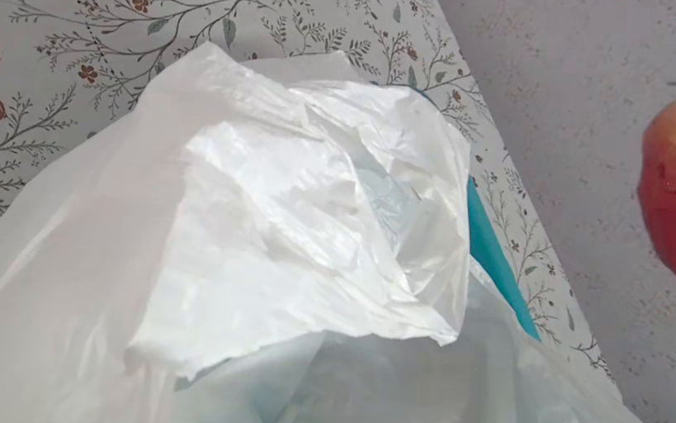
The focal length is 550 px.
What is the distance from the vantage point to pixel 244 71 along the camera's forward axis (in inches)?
6.16

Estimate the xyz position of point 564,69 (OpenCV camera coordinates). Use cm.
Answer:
(24.5, -15.7, 79.6)

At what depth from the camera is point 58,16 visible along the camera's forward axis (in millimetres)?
370

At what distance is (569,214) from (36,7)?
2.219ft

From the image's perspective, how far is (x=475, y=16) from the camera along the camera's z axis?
838mm

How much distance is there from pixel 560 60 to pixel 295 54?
1.231 ft

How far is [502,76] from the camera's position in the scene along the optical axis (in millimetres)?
835

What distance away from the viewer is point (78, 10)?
0.386 metres

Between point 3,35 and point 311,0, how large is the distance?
1.136ft

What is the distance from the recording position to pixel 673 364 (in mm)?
794

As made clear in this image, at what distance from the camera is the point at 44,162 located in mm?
326

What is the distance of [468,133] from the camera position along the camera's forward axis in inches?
28.90

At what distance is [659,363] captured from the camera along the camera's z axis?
79.9 centimetres

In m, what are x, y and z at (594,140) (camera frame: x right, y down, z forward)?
(0.273, -0.077, 0.793)

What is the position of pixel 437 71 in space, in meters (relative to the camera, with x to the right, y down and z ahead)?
(0.103, -0.154, 0.735)
